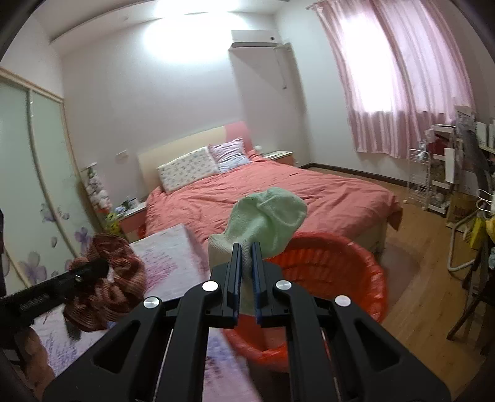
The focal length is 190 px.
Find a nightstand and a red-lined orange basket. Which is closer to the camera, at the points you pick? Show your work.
Nightstand: at (282, 156), depth ≈ 247.8 cm
Red-lined orange basket: at (327, 264), depth ≈ 37.4 cm
Depths: 37.4 < 247.8
Closer to the camera: red-lined orange basket
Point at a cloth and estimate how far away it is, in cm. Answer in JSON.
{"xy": [269, 216], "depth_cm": 14.1}
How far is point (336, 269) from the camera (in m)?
0.357
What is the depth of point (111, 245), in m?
0.144
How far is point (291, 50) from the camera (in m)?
2.375
